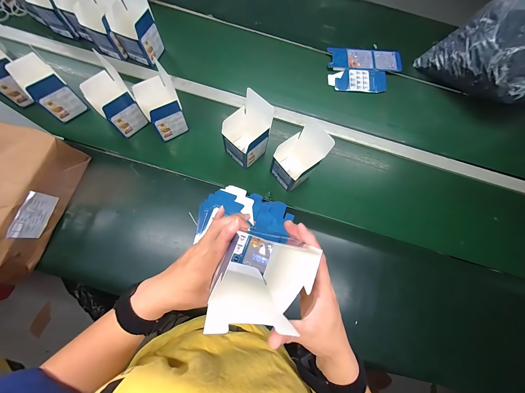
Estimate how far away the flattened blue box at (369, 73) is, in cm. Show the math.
Edge pixels: (328, 65), (401, 70)
Actual span ≈ 23.5 cm
Apparent span = √((401 - 328)² + (70 - 65)²) = 73 px
Focal length ≈ 220 px
Distance from the camera = focal length · actual span / apparent span = 220 · 23.5 / 73 = 70.8 cm
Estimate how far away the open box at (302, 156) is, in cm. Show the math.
Edge pixels: (276, 178), (324, 130)
Actual span ≈ 17.0 cm
Apparent span = √((324 - 276)² + (178 - 130)²) = 68 px
Distance from the camera = focal length · actual span / apparent span = 220 · 17.0 / 68 = 55.0 cm
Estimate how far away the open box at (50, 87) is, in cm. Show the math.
Edge pixels: (17, 58), (73, 118)
Actual span ≈ 21.0 cm
Apparent span = √((73 - 17)² + (118 - 58)²) = 82 px
Distance from the camera = focal length · actual span / apparent span = 220 · 21.0 / 82 = 56.3 cm
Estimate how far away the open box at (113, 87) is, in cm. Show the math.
Edge pixels: (92, 49), (148, 122)
Actual span ≈ 23.5 cm
Apparent span = √((148 - 92)² + (122 - 49)²) = 92 px
Distance from the camera = focal length · actual span / apparent span = 220 · 23.5 / 92 = 56.2 cm
